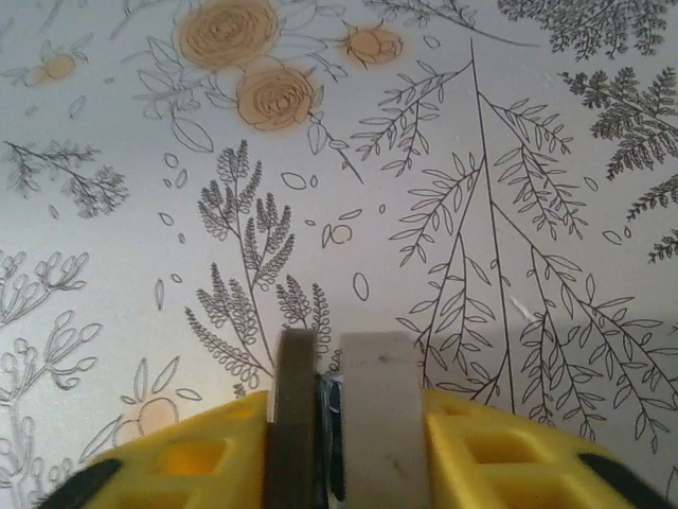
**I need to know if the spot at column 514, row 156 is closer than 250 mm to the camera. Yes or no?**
Yes

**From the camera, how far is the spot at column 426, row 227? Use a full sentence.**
Relative to the camera, the spot at column 426, row 227 sits at a depth of 115 mm.

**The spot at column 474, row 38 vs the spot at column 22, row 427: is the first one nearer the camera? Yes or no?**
No

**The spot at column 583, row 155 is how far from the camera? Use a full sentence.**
Relative to the camera, the spot at column 583, row 155 sits at a depth of 119 mm.

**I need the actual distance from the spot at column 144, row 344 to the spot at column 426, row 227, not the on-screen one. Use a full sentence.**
A straight line from the spot at column 144, row 344 to the spot at column 426, row 227 would be 83 mm long.

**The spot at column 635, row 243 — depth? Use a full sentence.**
The spot at column 635, row 243 sits 108 mm from the camera.

